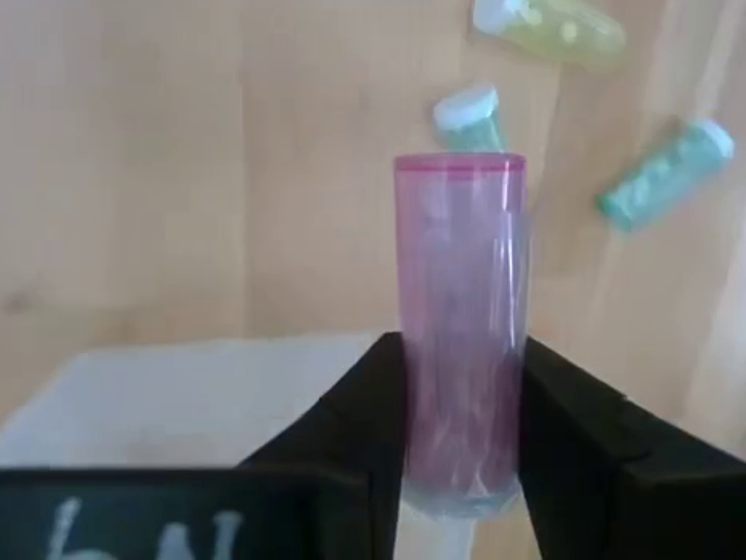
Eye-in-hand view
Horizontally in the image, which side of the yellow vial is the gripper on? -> left
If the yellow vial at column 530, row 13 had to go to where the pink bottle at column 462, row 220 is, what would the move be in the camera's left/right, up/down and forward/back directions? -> 41 millimeters left, then 91 millimeters down, then 114 millimeters back
